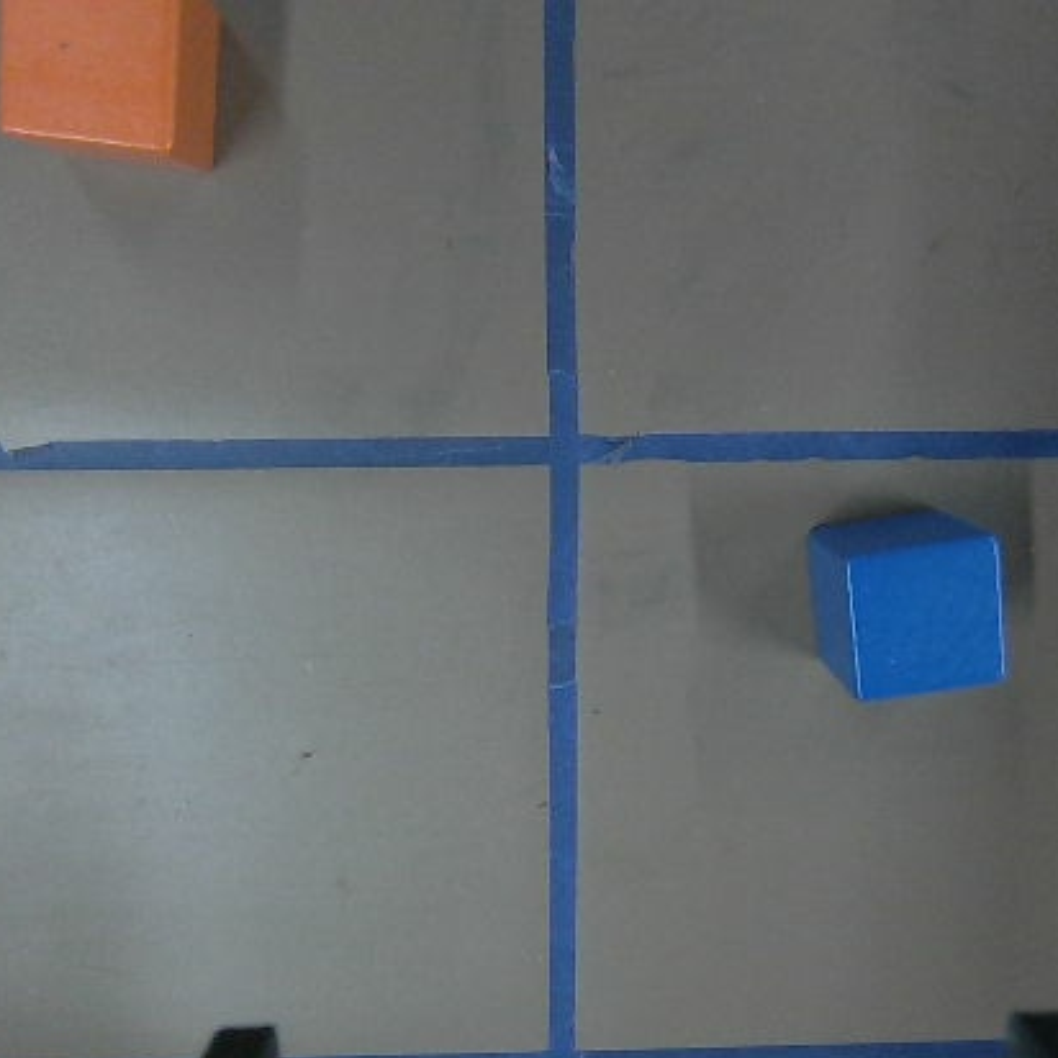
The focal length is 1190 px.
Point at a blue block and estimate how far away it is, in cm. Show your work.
Pixel: (910, 584)
Edge pixels: (898, 517), (923, 693)
Size in pixels = sqrt((923 - 898)**2 + (693 - 517)**2) = 178 px
Physical size ~ 6.1 cm
Depth = focal length * physical size / size in pixels = 1190 * 6.1 / 178 = 40.8 cm
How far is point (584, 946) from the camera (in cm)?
45.8
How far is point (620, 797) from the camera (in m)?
0.443
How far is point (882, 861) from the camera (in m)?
0.453
